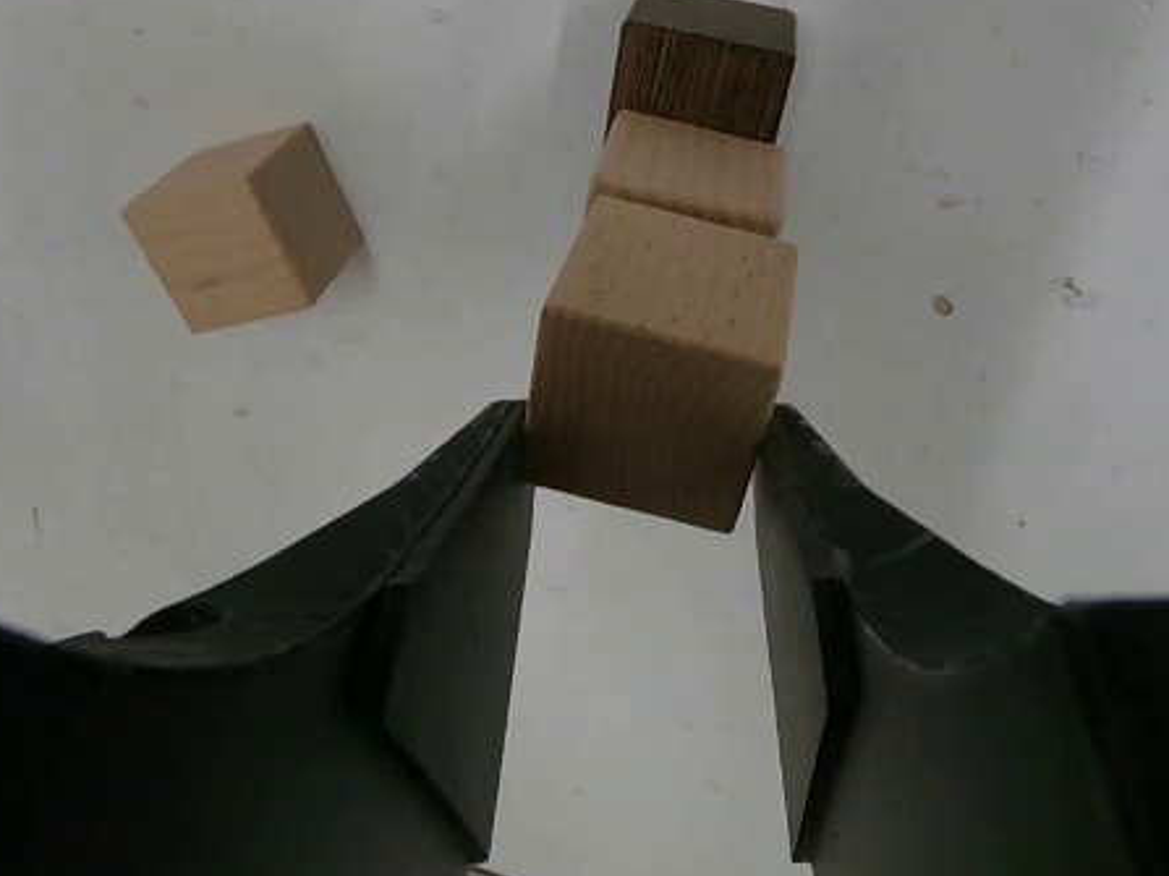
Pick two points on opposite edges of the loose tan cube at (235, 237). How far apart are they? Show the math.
Actual span ≈ 4.0 cm
Opposite edges: (160, 276), (340, 185)
Apparent span = √((340 − 160)² + (276 − 185)²) = 202 px
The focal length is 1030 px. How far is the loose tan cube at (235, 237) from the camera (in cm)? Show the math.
Depth = focal length × actual span ÷ apparent span = 1030 × 4.0 ÷ 202 = 20.4 cm
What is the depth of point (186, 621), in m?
0.074
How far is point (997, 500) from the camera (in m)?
0.249
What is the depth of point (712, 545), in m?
0.265
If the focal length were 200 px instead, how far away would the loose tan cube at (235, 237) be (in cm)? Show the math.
Depth = focal length × actual span ÷ apparent span = 200 × 4.0 ÷ 202 = 4.0 cm
